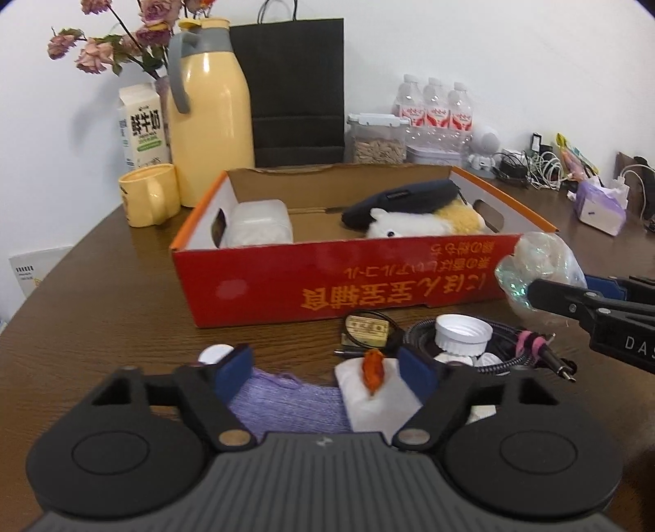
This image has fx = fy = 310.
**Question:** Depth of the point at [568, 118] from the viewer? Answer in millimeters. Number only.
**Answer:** 622

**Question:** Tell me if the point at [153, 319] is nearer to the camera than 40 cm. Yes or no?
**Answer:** Yes.

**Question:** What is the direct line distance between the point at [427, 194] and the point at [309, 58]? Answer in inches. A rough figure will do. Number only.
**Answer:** 15

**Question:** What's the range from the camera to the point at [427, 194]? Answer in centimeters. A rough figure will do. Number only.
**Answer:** 28

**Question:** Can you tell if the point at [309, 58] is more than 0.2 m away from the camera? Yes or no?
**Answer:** Yes.

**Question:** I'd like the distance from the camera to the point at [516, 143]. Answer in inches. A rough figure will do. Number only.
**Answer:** 27

